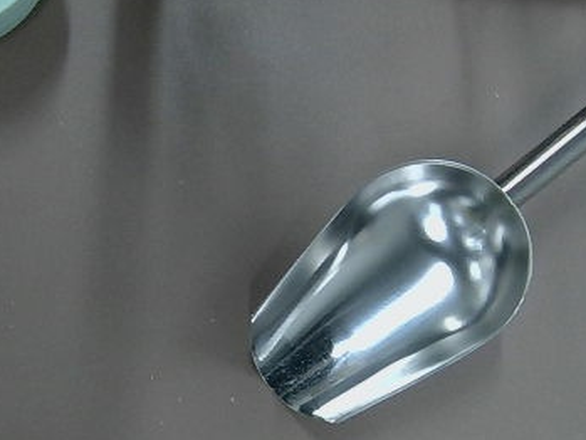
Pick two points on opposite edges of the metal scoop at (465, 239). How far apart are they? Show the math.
Real size ≈ 8.9 cm
Opposite edges: (423, 162), (509, 319)
Size in pixels = √((509 − 423)² + (319 − 162)²) = 179 px
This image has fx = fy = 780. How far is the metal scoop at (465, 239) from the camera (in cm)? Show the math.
Distance = focal length × real size / size in pixels = 780 × 8.9 / 179 = 38.8 cm
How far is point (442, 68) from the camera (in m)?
0.438
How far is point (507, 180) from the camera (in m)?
0.384
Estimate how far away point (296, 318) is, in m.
0.393
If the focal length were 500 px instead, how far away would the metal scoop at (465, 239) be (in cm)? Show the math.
Distance = focal length × real size / size in pixels = 500 × 8.9 / 179 = 24.9 cm
